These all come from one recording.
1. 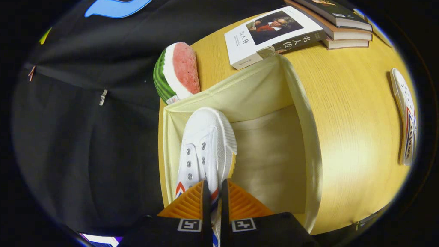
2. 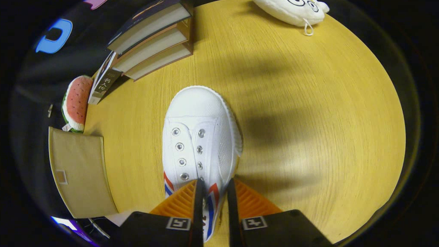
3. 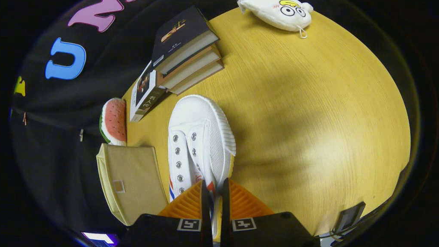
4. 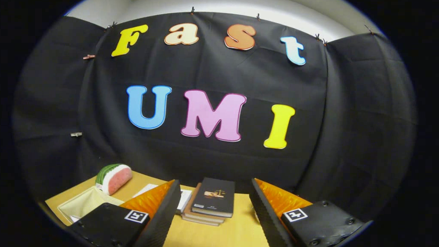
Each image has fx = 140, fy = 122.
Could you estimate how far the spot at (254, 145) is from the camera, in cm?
84.3 cm
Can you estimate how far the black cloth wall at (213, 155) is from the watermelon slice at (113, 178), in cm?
61.7 cm
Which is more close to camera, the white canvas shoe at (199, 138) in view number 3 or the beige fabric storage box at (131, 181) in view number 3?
the white canvas shoe
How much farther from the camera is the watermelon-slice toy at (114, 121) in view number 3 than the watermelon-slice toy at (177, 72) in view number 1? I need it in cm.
18.1 cm
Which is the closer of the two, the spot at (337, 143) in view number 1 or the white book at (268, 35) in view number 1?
the spot at (337, 143) in view number 1
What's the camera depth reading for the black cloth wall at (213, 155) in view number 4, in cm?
85.8 cm
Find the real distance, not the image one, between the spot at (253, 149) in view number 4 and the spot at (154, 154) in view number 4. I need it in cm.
66.2 cm
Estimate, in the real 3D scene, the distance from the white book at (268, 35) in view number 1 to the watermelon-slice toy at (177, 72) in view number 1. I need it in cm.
27.0 cm
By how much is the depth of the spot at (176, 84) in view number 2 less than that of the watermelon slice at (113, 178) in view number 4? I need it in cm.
29.7 cm
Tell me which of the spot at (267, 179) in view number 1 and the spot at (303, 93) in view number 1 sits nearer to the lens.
the spot at (303, 93) in view number 1
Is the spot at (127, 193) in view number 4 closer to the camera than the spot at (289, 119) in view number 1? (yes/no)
no
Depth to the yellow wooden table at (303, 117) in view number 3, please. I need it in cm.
21.0 cm
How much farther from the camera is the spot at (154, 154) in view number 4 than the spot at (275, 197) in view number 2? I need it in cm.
72.7 cm
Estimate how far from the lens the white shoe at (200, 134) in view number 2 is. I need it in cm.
14.6 cm
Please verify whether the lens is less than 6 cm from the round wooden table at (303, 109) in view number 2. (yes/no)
no
